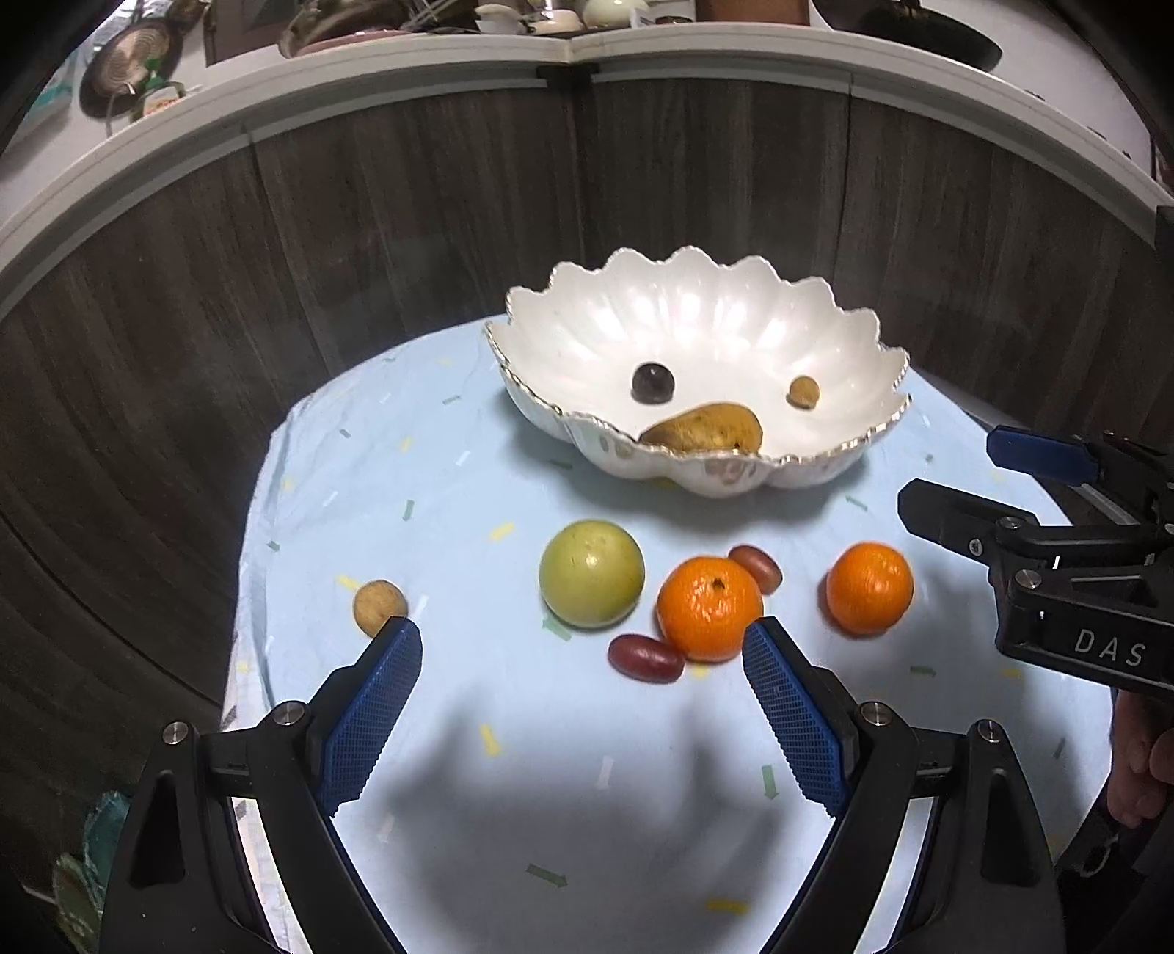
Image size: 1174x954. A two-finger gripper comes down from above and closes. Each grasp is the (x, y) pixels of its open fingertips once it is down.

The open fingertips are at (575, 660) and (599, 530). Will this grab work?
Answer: Yes

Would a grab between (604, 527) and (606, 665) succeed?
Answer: Yes

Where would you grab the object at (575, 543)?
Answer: [[575, 676], [655, 534]]

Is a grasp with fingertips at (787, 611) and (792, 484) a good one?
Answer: No

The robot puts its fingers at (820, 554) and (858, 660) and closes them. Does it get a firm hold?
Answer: Yes

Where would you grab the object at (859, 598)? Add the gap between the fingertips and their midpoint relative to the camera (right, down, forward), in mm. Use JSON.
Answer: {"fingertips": [[813, 560], [905, 644]], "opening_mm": 67, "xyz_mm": [137, 51, 188]}

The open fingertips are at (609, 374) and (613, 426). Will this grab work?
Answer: No

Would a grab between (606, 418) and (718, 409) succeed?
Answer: No

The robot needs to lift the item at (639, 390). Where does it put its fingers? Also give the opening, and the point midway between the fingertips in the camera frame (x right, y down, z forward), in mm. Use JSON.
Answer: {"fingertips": [[599, 398], [704, 386]], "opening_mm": 75, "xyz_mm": [49, -73, 301]}

